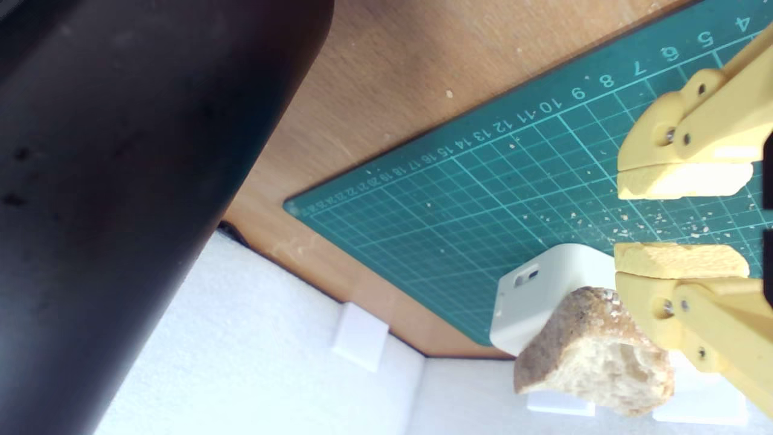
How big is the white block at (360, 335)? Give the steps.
Actual size ≈ 6.5 cm
Edge pixels: (353, 361), (367, 312)
Apparent size = √((367 − 353)² + (361 − 312)²) = 51 px
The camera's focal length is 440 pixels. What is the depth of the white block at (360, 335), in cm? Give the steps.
Distance = focal length × actual size / apparent size = 440 × 6.5 / 51 = 56.1 cm
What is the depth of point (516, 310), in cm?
35.4
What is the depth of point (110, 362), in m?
0.107
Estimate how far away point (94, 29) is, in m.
0.097
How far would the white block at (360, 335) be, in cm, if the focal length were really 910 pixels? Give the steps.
Distance = focal length × actual size / apparent size = 910 × 6.5 / 51 = 116.0 cm
